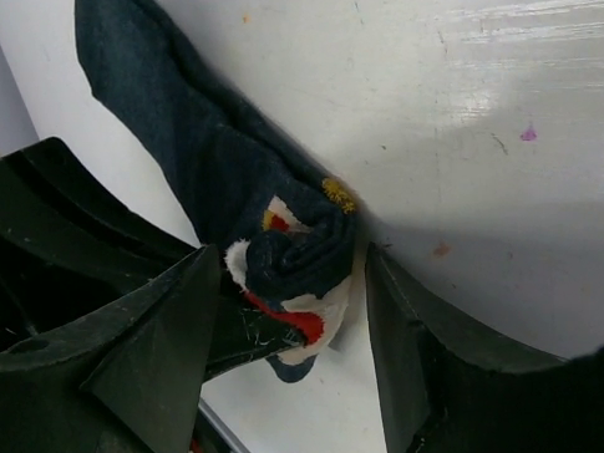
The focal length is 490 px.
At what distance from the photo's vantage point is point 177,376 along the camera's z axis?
10.6 centimetres

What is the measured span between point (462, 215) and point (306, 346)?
7.7 centimetres

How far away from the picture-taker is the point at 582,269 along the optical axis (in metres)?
0.10

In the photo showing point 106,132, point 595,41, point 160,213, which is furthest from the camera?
point 106,132

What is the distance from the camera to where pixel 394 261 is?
0.426 ft

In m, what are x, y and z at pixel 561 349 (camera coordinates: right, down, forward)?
(0.058, 0.027, 0.110)

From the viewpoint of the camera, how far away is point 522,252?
10.7cm

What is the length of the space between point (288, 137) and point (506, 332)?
87mm

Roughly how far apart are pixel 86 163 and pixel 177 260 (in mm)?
304

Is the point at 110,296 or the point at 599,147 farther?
the point at 110,296

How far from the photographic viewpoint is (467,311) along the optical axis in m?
0.13

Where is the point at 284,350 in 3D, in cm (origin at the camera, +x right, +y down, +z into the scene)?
(-0.6, 4.3, 17.2)

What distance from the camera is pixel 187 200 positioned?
0.694 feet

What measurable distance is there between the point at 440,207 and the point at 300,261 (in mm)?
46

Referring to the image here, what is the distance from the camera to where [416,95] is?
11.1cm

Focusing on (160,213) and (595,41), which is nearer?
(595,41)

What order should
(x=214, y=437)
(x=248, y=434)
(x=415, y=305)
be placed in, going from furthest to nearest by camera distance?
(x=214, y=437)
(x=248, y=434)
(x=415, y=305)

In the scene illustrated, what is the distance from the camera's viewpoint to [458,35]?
96 millimetres

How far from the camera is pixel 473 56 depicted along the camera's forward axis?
95 mm

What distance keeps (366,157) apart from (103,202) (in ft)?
0.35

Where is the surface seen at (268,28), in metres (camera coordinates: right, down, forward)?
(-0.010, -0.060, 0.144)

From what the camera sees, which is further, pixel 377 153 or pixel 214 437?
pixel 214 437
